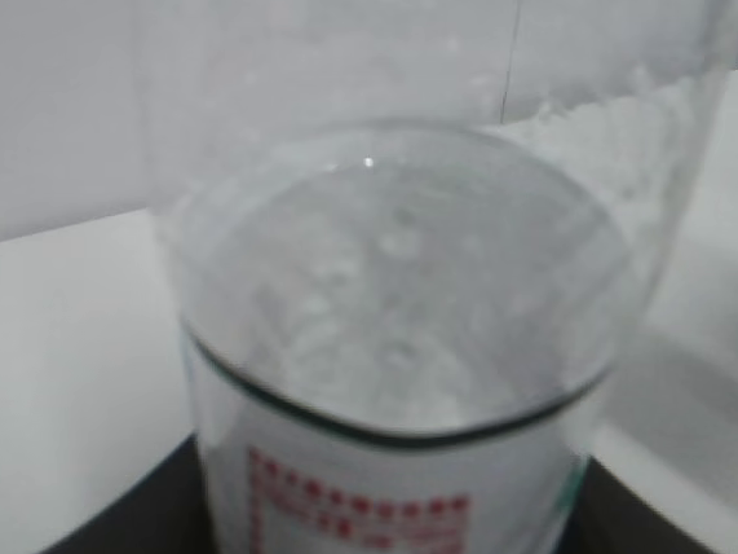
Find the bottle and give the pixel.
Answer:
[401, 396]

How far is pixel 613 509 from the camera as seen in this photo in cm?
8.2

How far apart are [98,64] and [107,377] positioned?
0.158 metres

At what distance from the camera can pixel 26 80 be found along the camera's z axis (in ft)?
0.933

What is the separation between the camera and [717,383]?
0.785 feet

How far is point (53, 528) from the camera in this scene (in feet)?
0.573

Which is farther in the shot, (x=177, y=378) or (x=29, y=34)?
(x=29, y=34)

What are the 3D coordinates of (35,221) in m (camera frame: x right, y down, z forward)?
(-0.163, -0.027, 0.314)

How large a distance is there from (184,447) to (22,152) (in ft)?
0.842

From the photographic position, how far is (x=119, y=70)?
306 mm

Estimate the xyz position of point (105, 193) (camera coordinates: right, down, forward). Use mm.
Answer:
(-136, -43, 329)

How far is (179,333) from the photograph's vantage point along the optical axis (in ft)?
0.805

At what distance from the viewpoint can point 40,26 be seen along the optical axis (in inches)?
10.95

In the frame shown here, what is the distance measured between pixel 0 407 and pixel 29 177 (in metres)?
0.136

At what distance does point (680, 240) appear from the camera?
0.335 m

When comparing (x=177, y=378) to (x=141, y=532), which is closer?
(x=141, y=532)

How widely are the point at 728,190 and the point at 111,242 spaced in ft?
1.167

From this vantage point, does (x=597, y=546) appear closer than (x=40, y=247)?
Yes
